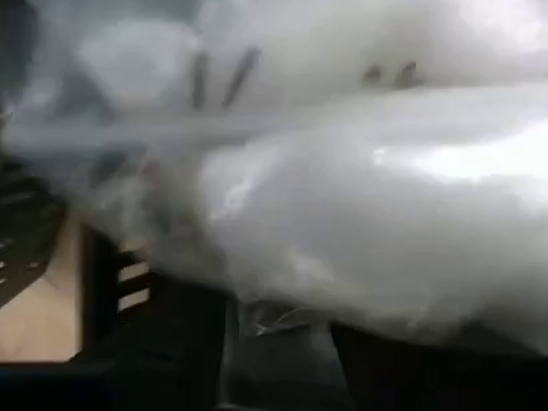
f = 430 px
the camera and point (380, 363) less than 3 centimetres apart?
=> Nope.
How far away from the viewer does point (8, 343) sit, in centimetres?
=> Roughly 16.4 centimetres.
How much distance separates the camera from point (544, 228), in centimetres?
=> Point (544, 228) sits about 7.4 centimetres away.
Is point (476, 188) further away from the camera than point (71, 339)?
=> Nope.
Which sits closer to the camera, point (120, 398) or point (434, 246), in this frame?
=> That would be point (120, 398).
